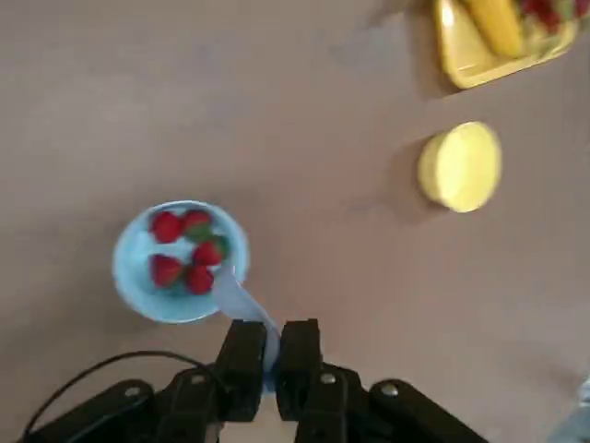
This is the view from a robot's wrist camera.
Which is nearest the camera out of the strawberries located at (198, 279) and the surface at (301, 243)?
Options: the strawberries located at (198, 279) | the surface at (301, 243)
the strawberries located at (198, 279)
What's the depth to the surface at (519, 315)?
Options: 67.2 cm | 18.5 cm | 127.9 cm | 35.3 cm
67.2 cm
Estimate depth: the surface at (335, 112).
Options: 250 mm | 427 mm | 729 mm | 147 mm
427 mm
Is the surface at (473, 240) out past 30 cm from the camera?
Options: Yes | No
Yes
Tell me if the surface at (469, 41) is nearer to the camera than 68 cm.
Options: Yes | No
Yes
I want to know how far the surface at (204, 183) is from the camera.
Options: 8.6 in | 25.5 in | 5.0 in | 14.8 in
14.8 in
